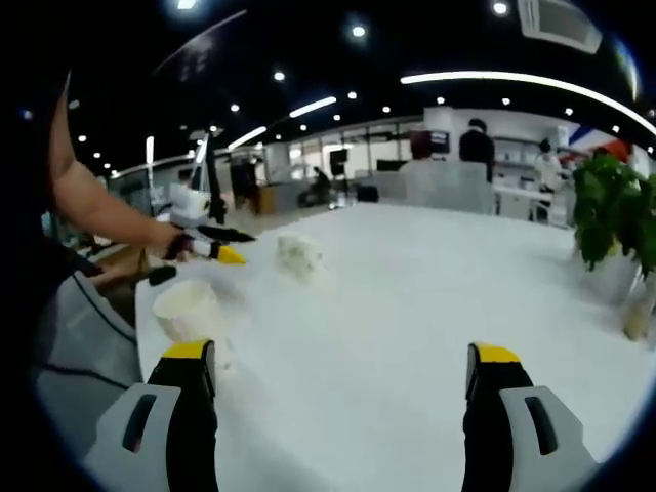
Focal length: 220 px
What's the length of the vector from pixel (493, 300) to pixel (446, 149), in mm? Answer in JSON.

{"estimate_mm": 3034}

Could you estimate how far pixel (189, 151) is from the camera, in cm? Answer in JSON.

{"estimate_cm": 469.8}

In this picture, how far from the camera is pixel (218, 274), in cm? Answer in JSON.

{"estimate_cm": 47.3}

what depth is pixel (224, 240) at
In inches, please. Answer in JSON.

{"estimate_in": 16.5}

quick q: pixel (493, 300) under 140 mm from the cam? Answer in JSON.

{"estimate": false}

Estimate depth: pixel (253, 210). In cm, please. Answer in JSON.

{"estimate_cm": 564.8}

